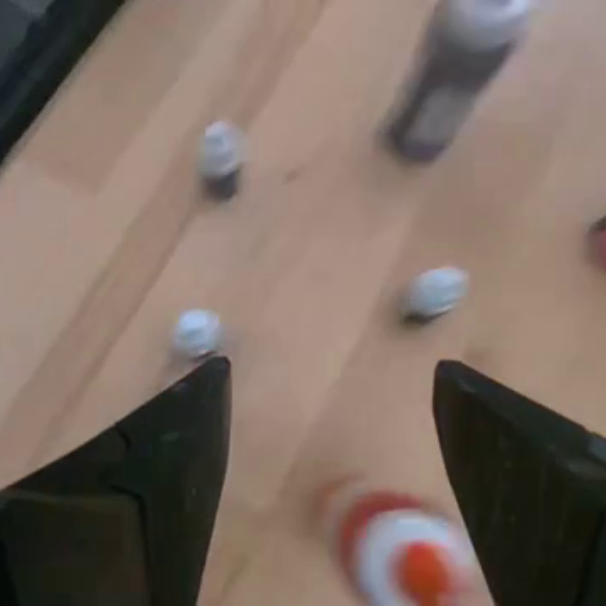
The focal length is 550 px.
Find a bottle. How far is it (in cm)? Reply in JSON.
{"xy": [460, 39], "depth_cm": 19.9}
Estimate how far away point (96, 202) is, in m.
0.256
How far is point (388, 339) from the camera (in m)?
0.249
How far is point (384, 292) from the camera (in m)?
0.254
